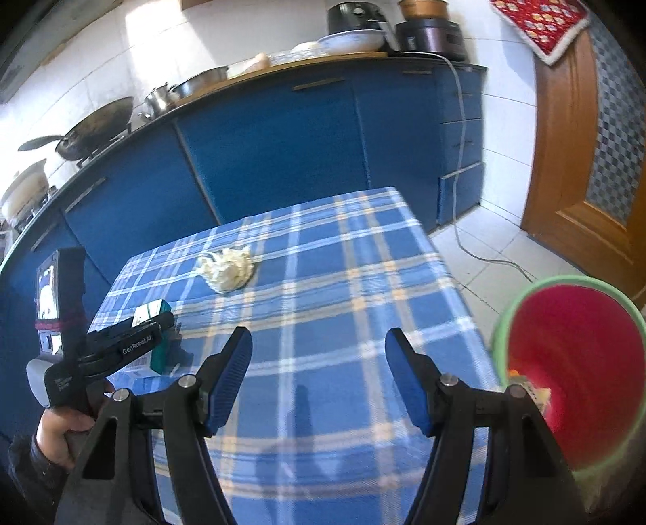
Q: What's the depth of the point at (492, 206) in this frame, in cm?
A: 110.1
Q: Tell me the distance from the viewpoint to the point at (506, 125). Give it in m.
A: 0.773
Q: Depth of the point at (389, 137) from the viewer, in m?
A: 0.705
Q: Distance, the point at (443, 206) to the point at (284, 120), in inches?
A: 32.3
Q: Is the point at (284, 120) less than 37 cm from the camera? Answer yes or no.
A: No.
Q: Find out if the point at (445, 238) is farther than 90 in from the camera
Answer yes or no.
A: No.
